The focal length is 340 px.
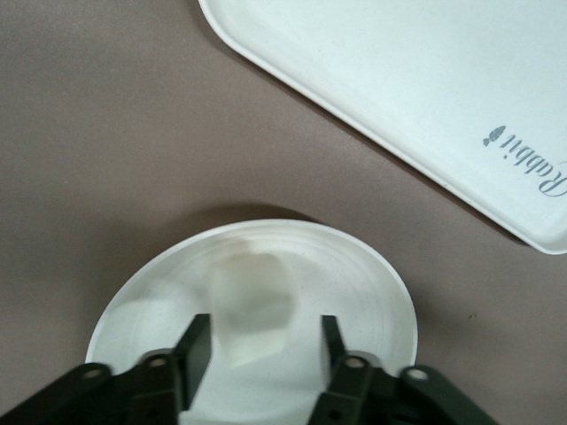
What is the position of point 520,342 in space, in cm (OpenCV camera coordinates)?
(18.9, 10.2, 27.5)

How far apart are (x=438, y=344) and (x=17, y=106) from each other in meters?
0.297

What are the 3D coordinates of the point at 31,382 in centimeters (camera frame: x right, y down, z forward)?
(-14.8, 9.7, 19.8)

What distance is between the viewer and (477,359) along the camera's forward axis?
0.271 metres

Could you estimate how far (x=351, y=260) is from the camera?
0.204m

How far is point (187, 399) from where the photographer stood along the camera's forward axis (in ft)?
0.428

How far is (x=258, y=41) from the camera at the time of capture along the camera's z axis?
0.164 metres

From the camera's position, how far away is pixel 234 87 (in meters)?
0.172

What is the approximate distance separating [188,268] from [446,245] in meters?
0.167

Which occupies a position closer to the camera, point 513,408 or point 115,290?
point 115,290

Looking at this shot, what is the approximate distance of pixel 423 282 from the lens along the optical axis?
0.772 feet

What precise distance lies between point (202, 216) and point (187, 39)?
0.088m

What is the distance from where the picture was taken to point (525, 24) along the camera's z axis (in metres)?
0.188

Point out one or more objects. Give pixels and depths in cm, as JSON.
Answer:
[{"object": "bun", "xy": [252, 305], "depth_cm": 19.6}, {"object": "plate", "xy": [382, 292], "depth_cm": 21.4}]

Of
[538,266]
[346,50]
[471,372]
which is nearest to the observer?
[346,50]

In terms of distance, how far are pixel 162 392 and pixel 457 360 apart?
0.813ft

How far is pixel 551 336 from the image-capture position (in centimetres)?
28.1

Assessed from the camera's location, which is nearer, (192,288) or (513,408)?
(192,288)
